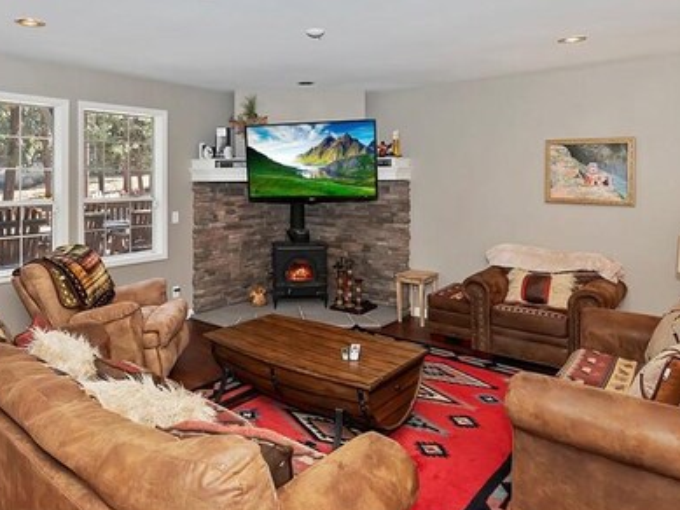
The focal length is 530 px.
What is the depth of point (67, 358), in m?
2.08
